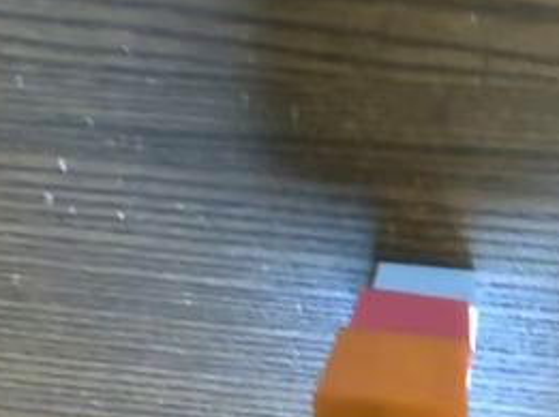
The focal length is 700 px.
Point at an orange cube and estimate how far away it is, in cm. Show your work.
Pixel: (393, 383)
Endpoints: (321, 376), (466, 384)
Span in pixels = √((466 − 321)² + (384 − 376)²) = 145 px
Real span ≈ 2.6 cm
Distance = focal length × real span ÷ span in pixels = 700 × 2.6 ÷ 145 = 12.6 cm
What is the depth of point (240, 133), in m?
0.18
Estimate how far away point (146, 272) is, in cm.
19.6
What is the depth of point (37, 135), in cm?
18.5
